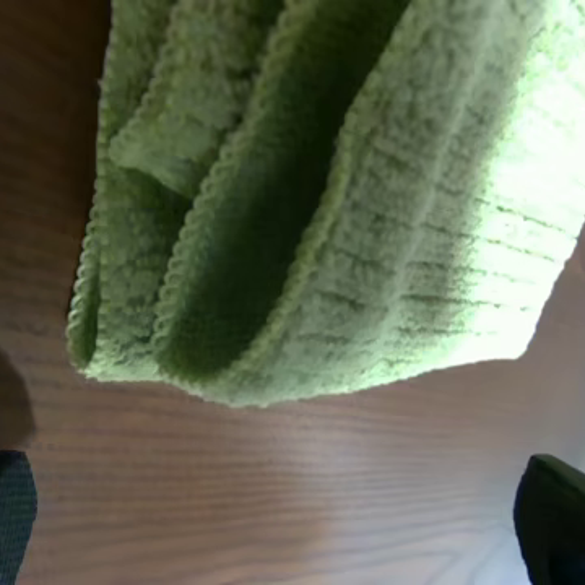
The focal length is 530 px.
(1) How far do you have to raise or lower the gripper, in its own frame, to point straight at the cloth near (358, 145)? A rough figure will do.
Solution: up 6 centimetres
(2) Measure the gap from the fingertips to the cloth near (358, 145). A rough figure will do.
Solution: around 6 centimetres
